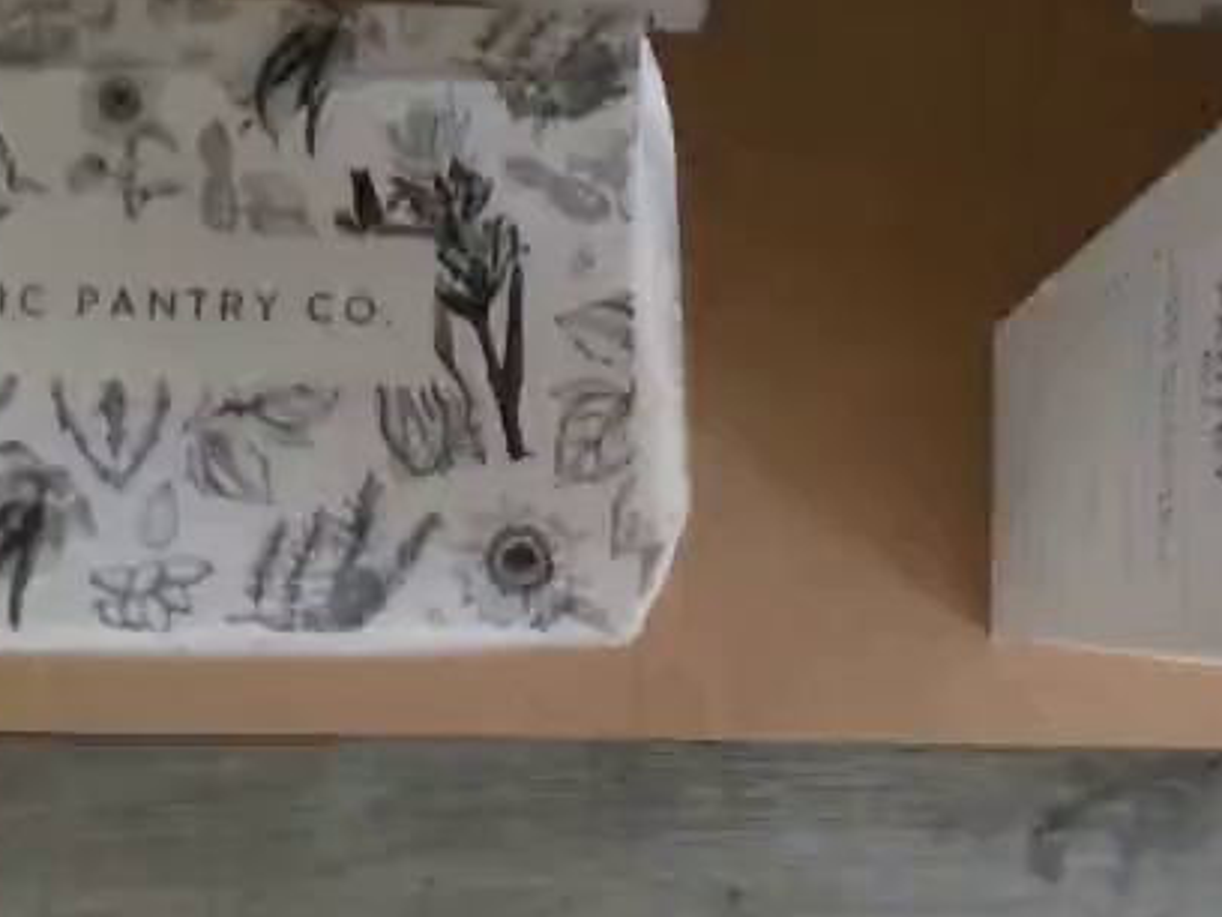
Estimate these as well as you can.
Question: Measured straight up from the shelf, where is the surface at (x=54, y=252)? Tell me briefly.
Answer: The surface at (x=54, y=252) is 18.7 cm above the shelf.

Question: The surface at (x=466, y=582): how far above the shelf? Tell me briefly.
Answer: The surface at (x=466, y=582) is 18.4 cm above the shelf.

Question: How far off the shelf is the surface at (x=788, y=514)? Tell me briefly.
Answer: Relative to the shelf, the height of the surface at (x=788, y=514) is 0.0 cm.

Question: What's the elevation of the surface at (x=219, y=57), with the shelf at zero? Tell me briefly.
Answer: Measured up from the shelf, the surface at (x=219, y=57) is at 18.5 cm.

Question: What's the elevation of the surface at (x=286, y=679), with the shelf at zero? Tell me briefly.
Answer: Measured up from the shelf, the surface at (x=286, y=679) is at 0.0 cm.

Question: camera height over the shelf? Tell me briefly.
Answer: The lens's height over the shelf is 36.2 cm.

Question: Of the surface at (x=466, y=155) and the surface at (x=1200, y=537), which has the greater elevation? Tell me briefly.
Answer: The one that's higher is the surface at (x=466, y=155).

